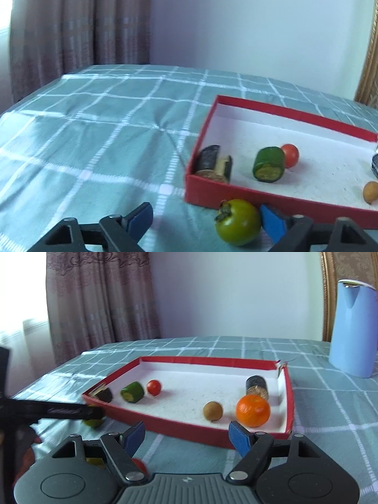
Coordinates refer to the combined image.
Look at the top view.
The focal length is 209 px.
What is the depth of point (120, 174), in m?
0.194
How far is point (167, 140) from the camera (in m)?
0.252
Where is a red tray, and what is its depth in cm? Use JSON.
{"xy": [310, 210], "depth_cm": 15.3}
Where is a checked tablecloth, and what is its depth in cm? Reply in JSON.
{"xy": [87, 145], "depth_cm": 22.4}
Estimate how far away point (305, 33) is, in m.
0.834
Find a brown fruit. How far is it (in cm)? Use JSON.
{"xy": [372, 192], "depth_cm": 18.4}
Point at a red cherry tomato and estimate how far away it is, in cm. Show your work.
Location: (289, 155)
Endpoints: (288, 143), (293, 166)
Size in pixels = √((293 - 288)² + (166 - 143)²) = 24 px
True size ≈ 2.6 cm
Distance = focal length × true size / size in pixels = 209 × 2.6 / 24 = 22.6 cm
